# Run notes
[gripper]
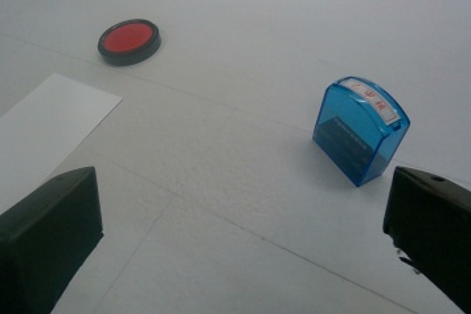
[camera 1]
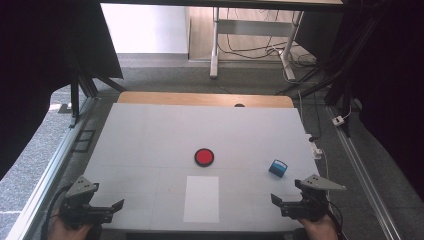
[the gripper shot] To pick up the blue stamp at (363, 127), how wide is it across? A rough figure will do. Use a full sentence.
For the blue stamp at (363, 127), the width is 0.06 meters.

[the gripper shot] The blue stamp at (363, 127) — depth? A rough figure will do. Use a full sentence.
The image puts the blue stamp at (363, 127) at a depth of 0.16 meters.

